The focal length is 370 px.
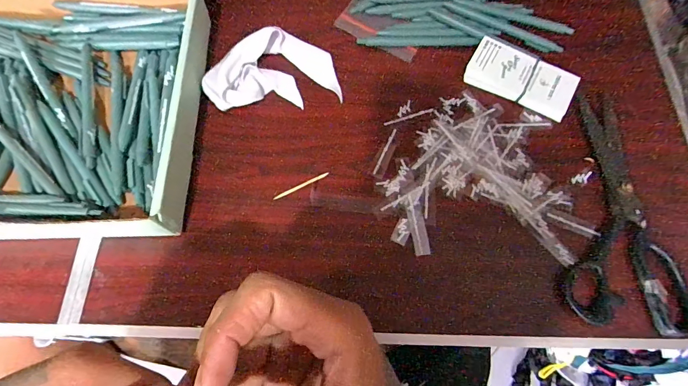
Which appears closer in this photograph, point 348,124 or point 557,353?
point 348,124

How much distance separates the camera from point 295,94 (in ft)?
1.305

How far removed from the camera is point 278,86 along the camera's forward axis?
1.310 ft

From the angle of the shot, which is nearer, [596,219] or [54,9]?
[596,219]

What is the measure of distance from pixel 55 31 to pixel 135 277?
28.3 centimetres

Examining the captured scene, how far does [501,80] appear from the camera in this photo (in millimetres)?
396

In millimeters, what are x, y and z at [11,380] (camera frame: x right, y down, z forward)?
(-121, 68, 135)

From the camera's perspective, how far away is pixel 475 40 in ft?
1.396

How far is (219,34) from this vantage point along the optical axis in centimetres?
40.7

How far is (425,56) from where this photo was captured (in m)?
0.424

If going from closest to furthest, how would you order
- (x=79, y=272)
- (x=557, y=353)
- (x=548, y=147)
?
(x=79, y=272), (x=548, y=147), (x=557, y=353)

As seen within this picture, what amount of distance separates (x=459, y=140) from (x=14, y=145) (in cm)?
42.7

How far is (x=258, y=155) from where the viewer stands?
375 mm

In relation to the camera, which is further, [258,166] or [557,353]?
[557,353]

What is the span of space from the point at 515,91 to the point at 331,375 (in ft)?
1.148

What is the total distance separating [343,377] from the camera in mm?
162

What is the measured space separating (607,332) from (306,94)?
36.1cm

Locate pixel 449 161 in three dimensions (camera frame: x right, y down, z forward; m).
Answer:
(0.107, -0.032, 0.377)

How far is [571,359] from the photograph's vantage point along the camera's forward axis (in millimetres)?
880

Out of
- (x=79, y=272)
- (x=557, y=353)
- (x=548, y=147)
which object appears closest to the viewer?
(x=79, y=272)

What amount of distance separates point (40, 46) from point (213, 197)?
254 mm

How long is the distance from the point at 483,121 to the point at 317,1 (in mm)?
236

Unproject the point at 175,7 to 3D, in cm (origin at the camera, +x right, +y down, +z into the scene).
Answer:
(-18.0, -19.9, 40.0)
